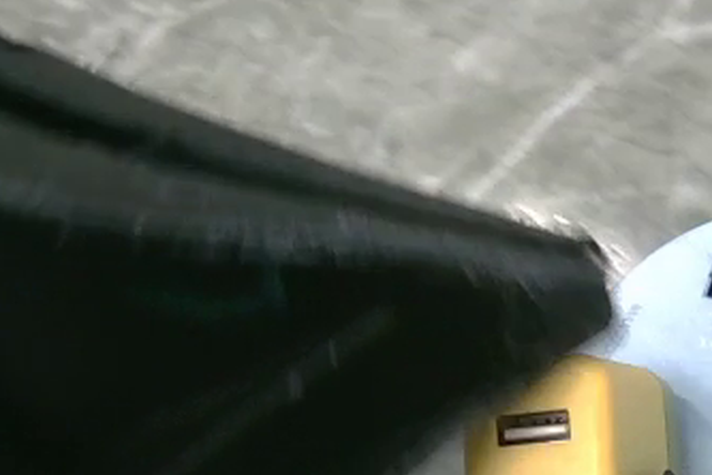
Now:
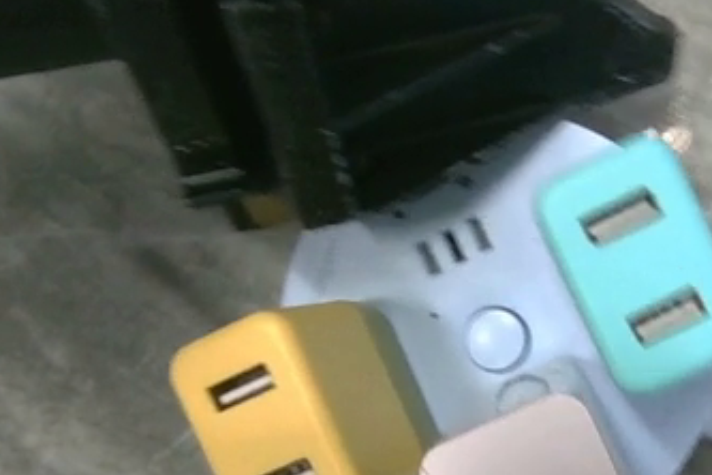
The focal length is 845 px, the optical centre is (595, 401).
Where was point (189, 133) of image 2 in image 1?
moved
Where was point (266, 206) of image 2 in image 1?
moved
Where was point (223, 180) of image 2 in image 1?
moved
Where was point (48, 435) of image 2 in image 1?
out of view
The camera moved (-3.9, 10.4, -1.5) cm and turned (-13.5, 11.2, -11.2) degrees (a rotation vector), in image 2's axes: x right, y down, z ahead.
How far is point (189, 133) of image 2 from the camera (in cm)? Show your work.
Match in image 1: it moved, so can't triangulate
Depth by eye ~ 13.5 cm
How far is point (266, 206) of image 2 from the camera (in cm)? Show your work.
Match in image 1: it moved, so can't triangulate
Depth by eye ~ 14.9 cm
